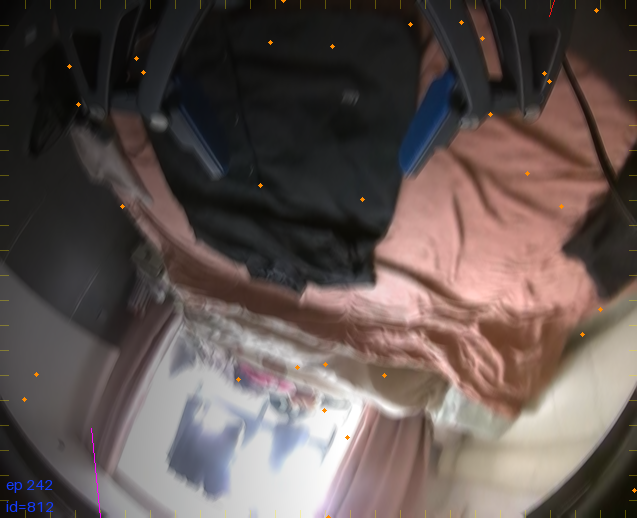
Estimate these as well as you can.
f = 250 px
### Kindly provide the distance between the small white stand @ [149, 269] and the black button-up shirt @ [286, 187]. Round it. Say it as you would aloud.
Sixty-one inches.

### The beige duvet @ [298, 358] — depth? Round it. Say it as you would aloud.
Forty-two inches.

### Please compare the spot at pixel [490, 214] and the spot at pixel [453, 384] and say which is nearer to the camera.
The spot at pixel [490, 214].

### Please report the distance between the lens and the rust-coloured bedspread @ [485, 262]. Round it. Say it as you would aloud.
Sixteen inches.

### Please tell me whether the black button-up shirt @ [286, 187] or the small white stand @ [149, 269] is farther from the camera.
The small white stand.

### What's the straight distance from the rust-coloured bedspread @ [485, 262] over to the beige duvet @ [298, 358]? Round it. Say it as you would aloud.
Thirty-seven inches.

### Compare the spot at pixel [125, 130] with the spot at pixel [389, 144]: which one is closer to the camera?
The spot at pixel [389, 144].

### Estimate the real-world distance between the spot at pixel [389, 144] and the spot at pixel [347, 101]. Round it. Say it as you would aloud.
Three inches.

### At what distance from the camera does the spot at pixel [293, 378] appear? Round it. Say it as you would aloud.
Fifty-seven inches.

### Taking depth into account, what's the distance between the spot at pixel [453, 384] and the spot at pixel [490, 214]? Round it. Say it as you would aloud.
Thirty-three inches.

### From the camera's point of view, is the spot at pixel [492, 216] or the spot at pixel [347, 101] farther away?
The spot at pixel [492, 216].

